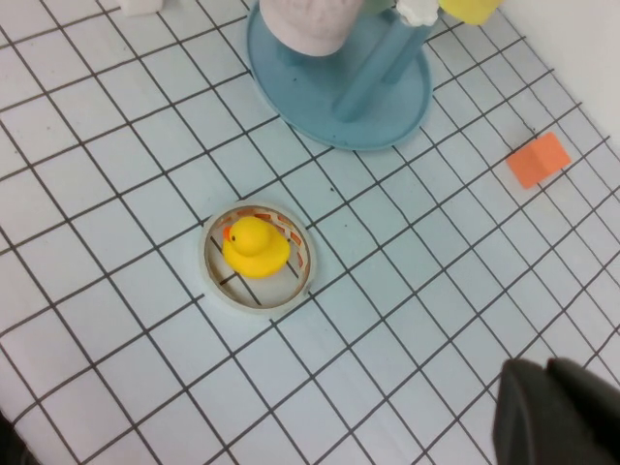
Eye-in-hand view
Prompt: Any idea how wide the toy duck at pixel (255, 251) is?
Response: Approximately 50 millimeters

